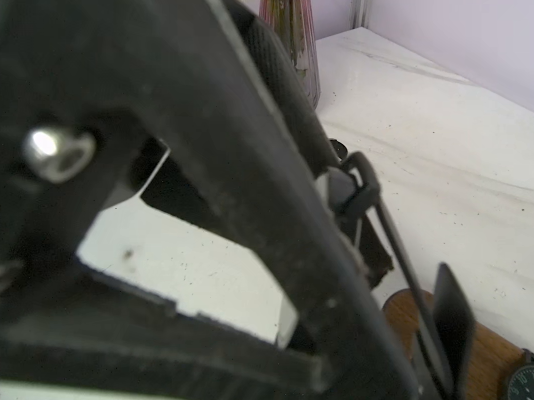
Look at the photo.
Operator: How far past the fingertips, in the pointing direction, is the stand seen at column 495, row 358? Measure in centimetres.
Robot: Roughly 6.4 cm
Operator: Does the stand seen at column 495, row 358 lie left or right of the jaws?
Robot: Right
